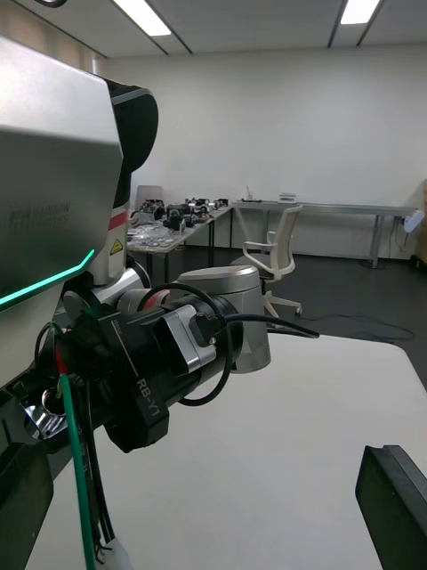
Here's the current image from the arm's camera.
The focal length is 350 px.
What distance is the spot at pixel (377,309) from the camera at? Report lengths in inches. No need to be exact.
130
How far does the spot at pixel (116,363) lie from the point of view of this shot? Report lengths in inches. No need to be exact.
10
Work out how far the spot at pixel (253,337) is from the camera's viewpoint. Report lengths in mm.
387
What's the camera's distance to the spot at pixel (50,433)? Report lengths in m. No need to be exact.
0.23
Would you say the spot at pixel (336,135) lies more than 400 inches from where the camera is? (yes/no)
no
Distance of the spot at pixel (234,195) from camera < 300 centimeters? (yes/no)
no
